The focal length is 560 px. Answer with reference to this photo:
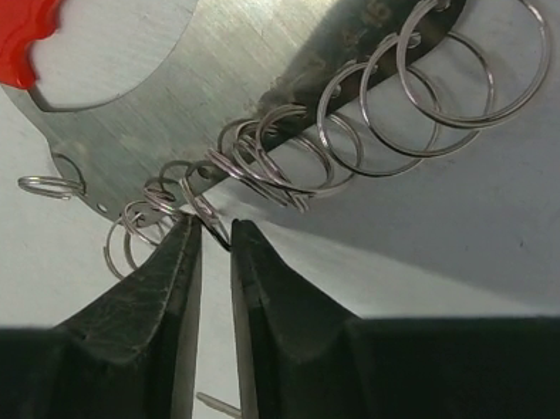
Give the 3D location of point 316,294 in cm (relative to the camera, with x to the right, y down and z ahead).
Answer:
(0.6, 1.4, 9.3)

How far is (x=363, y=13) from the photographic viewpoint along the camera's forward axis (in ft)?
0.337

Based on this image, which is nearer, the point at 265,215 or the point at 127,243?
the point at 265,215

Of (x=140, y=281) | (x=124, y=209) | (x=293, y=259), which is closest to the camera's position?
(x=140, y=281)

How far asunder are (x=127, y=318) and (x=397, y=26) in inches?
2.72

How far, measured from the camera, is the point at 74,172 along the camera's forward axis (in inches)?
7.32

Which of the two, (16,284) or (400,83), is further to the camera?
(16,284)

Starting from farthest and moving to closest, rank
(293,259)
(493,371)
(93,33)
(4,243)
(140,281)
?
(4,243) → (293,259) → (93,33) → (140,281) → (493,371)

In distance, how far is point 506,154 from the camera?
0.366 feet

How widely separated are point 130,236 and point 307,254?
72mm

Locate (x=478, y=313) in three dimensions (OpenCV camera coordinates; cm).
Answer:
(4.8, 2.5, 14.5)

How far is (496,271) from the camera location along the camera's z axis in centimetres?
13.3

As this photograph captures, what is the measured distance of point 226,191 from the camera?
157 millimetres

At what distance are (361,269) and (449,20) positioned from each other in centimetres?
7.4

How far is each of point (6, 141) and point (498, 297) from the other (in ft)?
0.548

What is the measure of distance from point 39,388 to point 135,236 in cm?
16.8

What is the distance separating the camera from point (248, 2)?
0.112 m

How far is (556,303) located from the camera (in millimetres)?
131

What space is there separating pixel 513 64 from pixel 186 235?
0.240 feet

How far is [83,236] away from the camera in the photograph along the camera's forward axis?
215 millimetres

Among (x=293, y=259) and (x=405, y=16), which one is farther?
(x=293, y=259)

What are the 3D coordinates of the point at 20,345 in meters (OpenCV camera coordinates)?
(-0.015, 0.008, 0.032)

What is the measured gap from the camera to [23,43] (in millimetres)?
148
